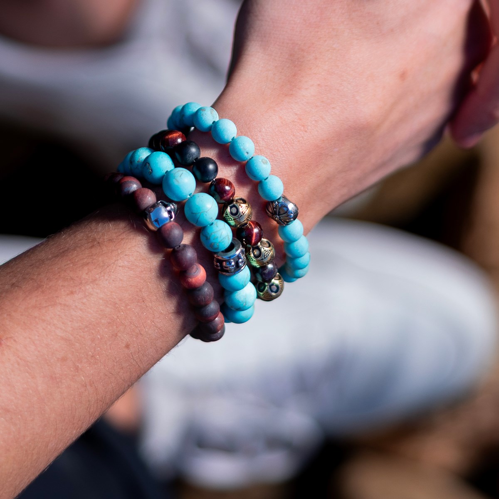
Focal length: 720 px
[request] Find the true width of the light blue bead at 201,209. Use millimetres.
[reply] 10
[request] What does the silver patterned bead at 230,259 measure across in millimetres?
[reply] 11
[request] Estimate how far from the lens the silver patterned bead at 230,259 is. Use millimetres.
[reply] 218
